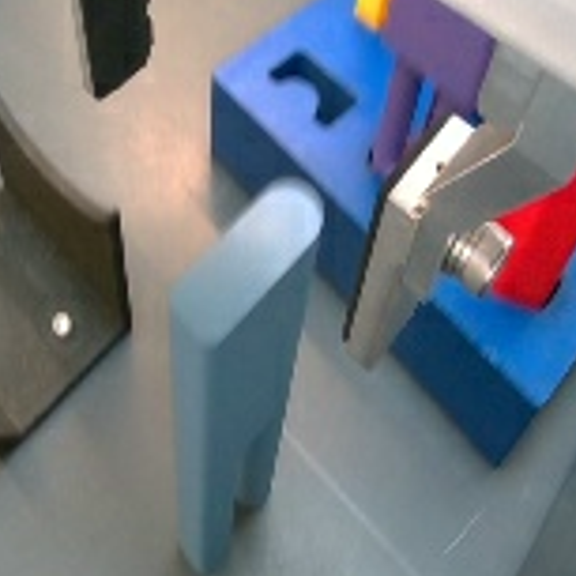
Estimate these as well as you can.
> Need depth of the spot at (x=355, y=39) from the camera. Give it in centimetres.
39.4 cm
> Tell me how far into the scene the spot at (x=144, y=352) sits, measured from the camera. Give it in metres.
0.324 m
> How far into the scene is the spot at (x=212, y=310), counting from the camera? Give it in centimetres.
15.9 cm
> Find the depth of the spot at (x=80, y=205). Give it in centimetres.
28.5 cm
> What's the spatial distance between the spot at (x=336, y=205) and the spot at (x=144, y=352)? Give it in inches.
4.8 in
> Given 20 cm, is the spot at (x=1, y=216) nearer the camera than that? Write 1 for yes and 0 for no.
0
